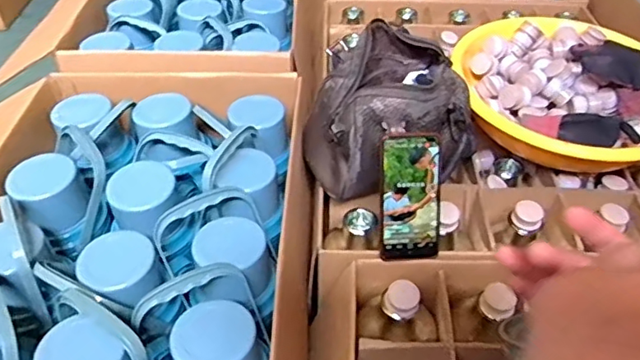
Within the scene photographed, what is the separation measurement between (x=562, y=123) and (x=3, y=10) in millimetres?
1649

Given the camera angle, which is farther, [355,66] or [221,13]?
[221,13]

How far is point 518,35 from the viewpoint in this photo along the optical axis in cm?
97.1

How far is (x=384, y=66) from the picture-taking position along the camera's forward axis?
88.3 cm

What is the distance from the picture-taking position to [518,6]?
1209 mm

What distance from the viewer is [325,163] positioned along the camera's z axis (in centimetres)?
81.0

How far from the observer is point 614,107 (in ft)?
2.85

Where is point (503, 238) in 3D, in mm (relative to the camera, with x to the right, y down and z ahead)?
(260, 83, 797)

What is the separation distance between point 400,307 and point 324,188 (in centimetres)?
21.6

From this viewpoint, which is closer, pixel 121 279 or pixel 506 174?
pixel 121 279

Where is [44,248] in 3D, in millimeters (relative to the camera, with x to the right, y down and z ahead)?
(-343, 85, 724)

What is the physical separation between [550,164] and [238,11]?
66.1 centimetres

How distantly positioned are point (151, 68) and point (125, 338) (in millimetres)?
520

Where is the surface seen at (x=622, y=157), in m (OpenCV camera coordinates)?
(0.410, -0.031, 0.752)

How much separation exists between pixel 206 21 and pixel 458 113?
55.2 cm

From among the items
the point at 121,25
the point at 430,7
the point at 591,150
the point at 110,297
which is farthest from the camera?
the point at 430,7

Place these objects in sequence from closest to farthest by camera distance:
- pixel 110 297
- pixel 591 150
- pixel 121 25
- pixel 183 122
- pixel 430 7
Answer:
pixel 110 297, pixel 591 150, pixel 183 122, pixel 121 25, pixel 430 7

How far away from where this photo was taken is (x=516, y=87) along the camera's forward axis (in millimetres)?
893

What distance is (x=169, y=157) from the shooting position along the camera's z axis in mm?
893

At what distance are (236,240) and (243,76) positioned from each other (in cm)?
33.0

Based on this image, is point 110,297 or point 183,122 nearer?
point 110,297

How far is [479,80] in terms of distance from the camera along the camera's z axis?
948mm

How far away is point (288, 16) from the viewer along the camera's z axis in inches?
45.50
